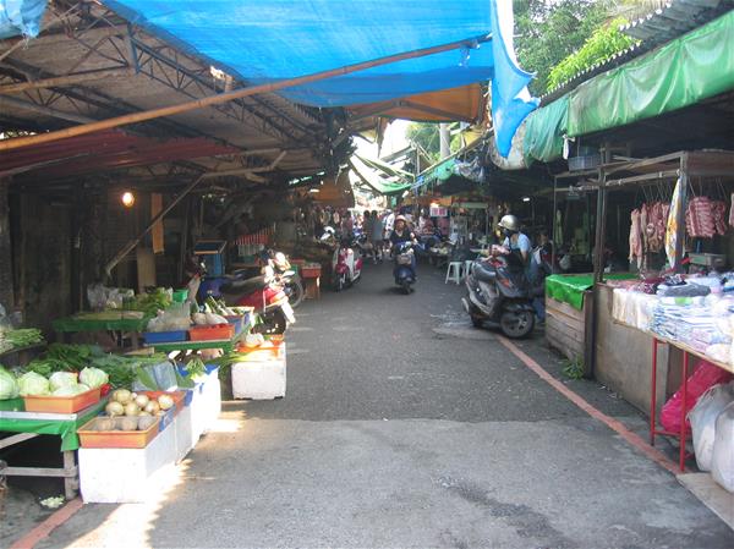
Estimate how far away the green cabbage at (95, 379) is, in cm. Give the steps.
Opposite edges: (78, 377), (108, 377)
Actual size ≈ 22.7 cm
Size in pixels = 108 - 78 = 30 px
Focal length ≈ 610 px
Depth = focal length * actual size / size in pixels = 610 * 22.7 / 30 = 461.6 cm
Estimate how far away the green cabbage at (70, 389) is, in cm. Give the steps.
Opposite edges: (51, 394), (88, 387)
Actual size ≈ 26.9 cm
Size in pixels = sqrt((88 - 51)^2 + (394 - 387)^2) = 38 px
Depth = focal length * actual size / size in pixels = 610 * 26.9 / 38 = 431.8 cm
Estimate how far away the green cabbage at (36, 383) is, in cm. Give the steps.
Opposite edges: (18, 383), (49, 383)
Actual size ≈ 21.7 cm
Size in pixels = 49 - 18 = 31 px
Depth = focal length * actual size / size in pixels = 610 * 21.7 / 31 = 427.0 cm
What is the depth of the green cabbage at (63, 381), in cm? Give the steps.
Opposite edges: (49, 381), (77, 378)
Actual size ≈ 21.0 cm
Size in pixels = sqrt((77 - 49)^2 + (381 - 378)^2) = 28 px
Depth = focal length * actual size / size in pixels = 610 * 21.0 / 28 = 457.5 cm
